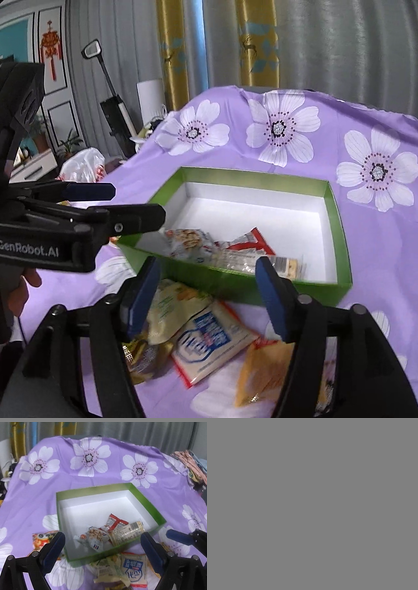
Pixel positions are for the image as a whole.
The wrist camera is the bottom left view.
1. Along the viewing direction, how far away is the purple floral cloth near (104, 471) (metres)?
About 0.534 metres.
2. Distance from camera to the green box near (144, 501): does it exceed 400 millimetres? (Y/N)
N
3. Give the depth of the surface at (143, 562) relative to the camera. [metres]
Somewhere near 0.205 metres.
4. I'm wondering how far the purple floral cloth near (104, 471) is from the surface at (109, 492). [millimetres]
Best guess: 228 millimetres.
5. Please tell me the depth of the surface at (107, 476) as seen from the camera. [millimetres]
Approximately 537 millimetres.
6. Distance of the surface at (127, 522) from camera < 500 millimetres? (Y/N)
Y
